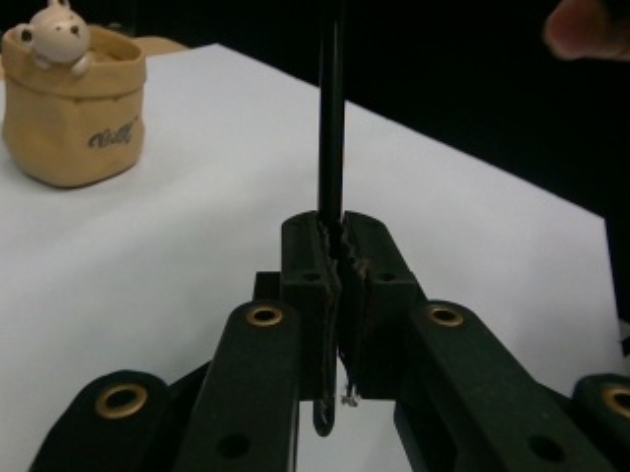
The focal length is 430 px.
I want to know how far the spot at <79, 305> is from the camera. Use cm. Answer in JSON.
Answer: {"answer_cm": 19.6}
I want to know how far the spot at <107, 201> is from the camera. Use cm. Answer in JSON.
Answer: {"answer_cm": 26.0}
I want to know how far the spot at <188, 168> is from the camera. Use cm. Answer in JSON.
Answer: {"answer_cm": 31.4}
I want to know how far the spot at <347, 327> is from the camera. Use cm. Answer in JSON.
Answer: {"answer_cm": 9.1}
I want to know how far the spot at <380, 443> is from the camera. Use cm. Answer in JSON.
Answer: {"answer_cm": 18.9}
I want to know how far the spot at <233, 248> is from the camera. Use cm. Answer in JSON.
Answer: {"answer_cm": 25.9}
